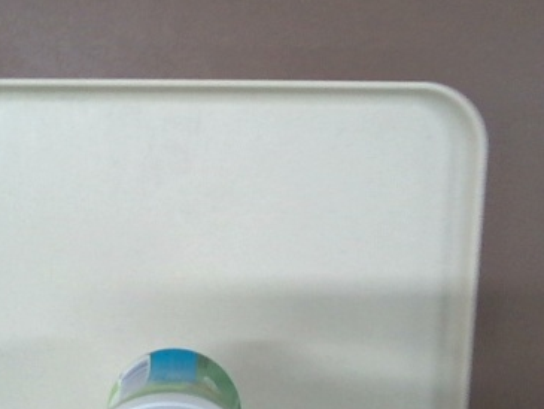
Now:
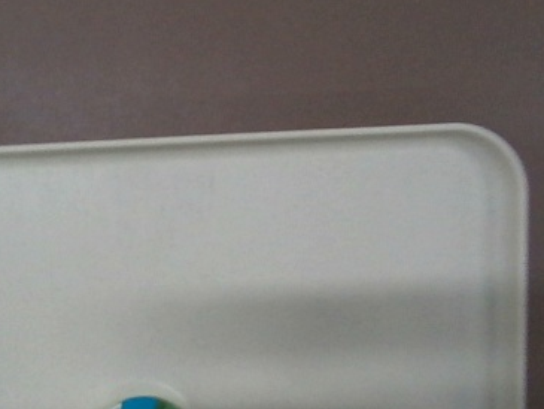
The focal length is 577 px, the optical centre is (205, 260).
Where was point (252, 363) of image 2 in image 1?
[226, 295]
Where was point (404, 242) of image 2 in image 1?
[372, 191]
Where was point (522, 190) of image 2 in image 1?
[482, 148]
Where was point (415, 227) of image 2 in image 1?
[383, 178]
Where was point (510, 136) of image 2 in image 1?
[476, 98]
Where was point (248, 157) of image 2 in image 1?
[232, 103]
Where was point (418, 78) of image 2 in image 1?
[395, 38]
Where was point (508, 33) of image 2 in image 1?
[482, 0]
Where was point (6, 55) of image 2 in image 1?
out of view
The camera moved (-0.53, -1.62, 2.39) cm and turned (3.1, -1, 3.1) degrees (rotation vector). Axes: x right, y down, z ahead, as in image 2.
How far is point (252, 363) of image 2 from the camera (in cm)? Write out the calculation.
Match in image 1: (226, 295)
Lens distortion: small
Without the rotation = (226, 295) rotated by (-3.1, 1, -3.1) degrees = (239, 325)
Parallax in y = 325 - 363 = -38 px
Pixels from centre = 325 - 260 = 65 px
Depth = (focal length · move down - pixels from centre · move ahead) / parallax = (577 · (-1.62) - 65 · 2.39) / (-38) = (-934.74 - 155.35) / (-38) = -1090.09 / (-38) = 28.7 cm
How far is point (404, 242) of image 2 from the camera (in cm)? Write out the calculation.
Match in image 1: (372, 191)
Lens distortion: small
Without the rotation = (372, 191) rotated by (-3.1, 1, -3.1) degrees = (379, 213)
Parallax in y = 213 - 242 = -29 px
Pixels from centre = 213 - 260 = -47 px
Depth = (focal length · move down - pixels from centre · move ahead) / parallax = (577 · (-1.62) - (-47) · 2.39) / (-29) = (-934.74 - (-112.33)) / (-29) = -822.41 / (-29) = 28.4 cm
